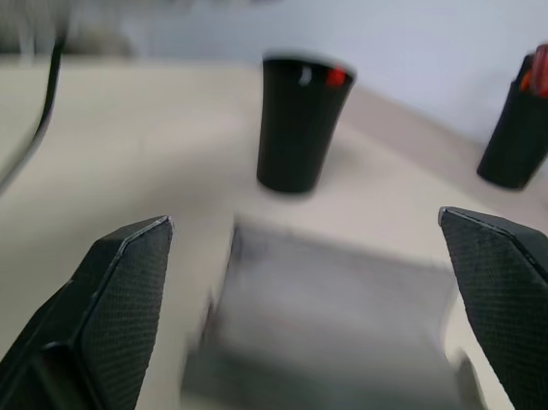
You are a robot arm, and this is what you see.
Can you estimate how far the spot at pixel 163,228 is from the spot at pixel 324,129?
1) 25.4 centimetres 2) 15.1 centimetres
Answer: 1
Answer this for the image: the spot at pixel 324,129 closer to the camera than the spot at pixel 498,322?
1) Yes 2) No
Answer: 2
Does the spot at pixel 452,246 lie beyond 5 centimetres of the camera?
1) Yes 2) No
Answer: 1
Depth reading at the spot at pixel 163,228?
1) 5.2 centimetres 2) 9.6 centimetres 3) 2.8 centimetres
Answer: 2
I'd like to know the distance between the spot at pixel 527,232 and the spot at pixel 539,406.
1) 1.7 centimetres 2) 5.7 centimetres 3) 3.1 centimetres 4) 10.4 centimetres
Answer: 3
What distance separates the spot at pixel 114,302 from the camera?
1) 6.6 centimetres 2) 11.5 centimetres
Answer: 1
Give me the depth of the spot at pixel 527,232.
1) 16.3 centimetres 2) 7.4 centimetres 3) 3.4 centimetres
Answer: 2
